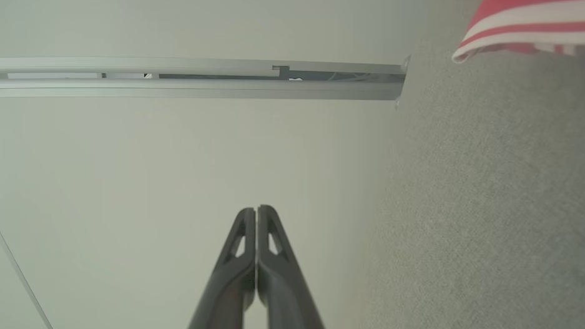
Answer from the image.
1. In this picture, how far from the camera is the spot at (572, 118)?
Approximately 0.165 m.
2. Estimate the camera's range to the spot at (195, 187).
Its depth is about 0.750 m.
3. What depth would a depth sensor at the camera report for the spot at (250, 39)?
I'd say 0.621 m.
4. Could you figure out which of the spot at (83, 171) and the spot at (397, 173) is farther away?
the spot at (83, 171)
